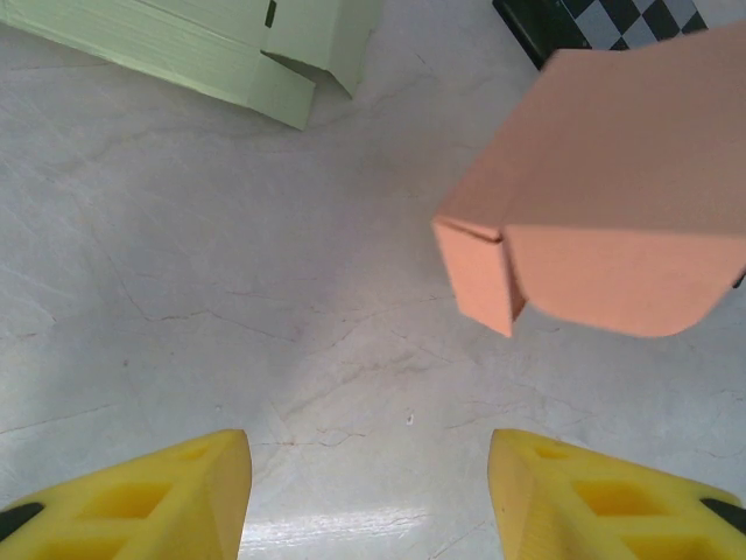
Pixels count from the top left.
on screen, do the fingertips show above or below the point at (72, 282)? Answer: below
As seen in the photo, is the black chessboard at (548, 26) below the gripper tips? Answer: no
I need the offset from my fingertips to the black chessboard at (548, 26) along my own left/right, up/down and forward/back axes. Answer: right by 155 millimetres, up by 98 millimetres and forward by 373 millimetres
